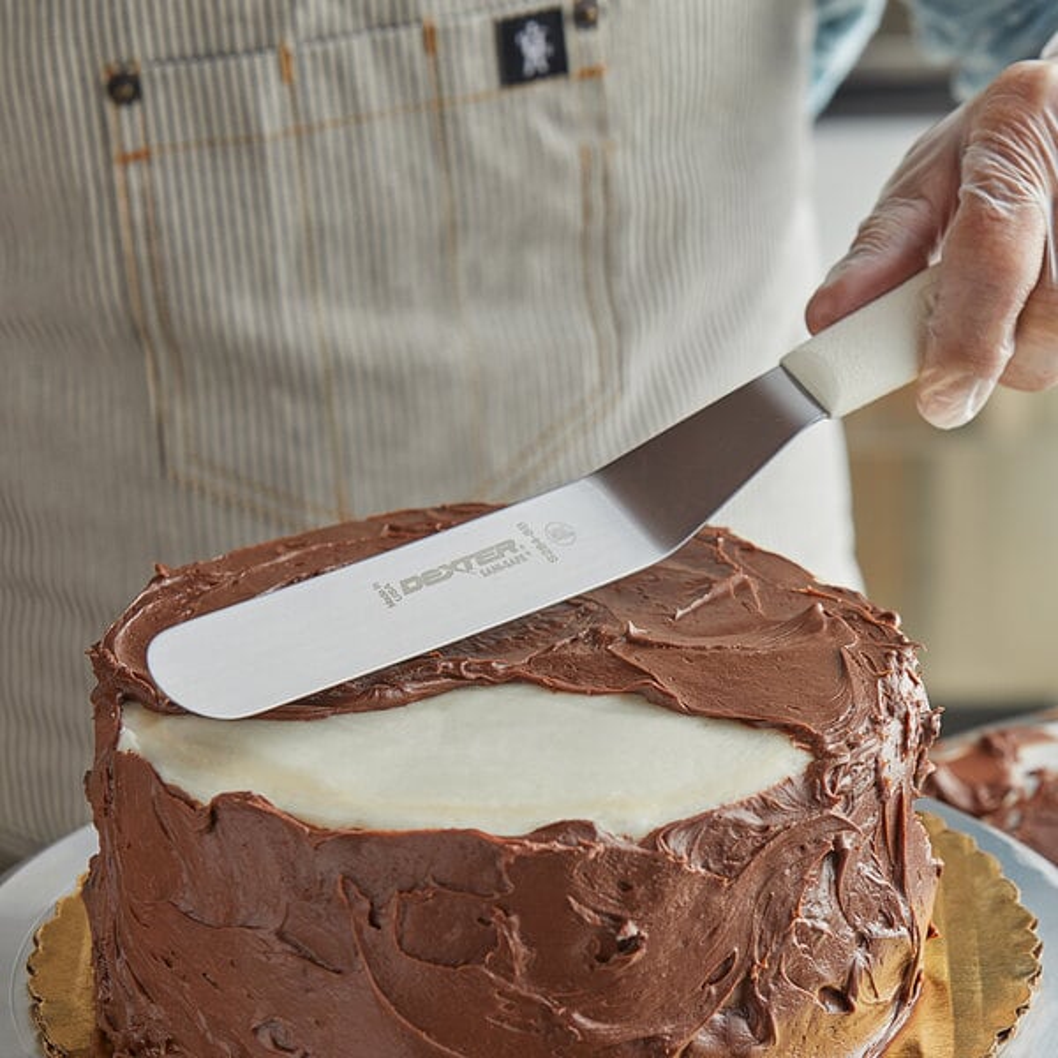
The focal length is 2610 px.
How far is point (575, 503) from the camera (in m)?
0.773
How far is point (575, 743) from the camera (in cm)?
69.9
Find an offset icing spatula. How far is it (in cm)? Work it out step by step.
Position in the image: (533, 536)
Edge pixels: (178, 700), (914, 351)
Size in the image = √((914 − 178)² + (700 − 351)²) = 815 px
Physical size ≈ 23.5 cm
Depth = focal length × physical size / size in the image = 2610 × 23.5 / 815 = 75.3 cm
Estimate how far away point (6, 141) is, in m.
0.930
